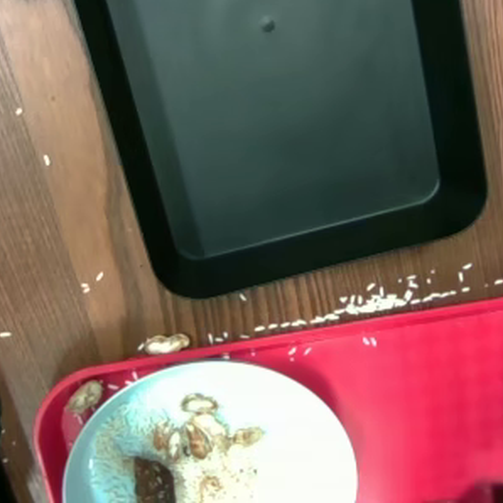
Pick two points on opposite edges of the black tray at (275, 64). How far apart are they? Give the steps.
Real span ≈ 21.0 cm
Edges: (103, 100), (465, 43)
Span in the image = √((465 − 103)² + (100 − 43)²) = 366 px
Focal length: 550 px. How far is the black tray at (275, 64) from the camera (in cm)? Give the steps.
Depth = focal length × real span / span in the image = 550 × 21.0 / 366 = 31.6 cm
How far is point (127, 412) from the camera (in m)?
0.343
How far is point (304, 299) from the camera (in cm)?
34.6
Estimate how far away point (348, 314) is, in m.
0.351
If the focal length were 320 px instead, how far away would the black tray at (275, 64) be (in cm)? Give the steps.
Depth = focal length × real span / span in the image = 320 × 21.0 / 366 = 18.4 cm
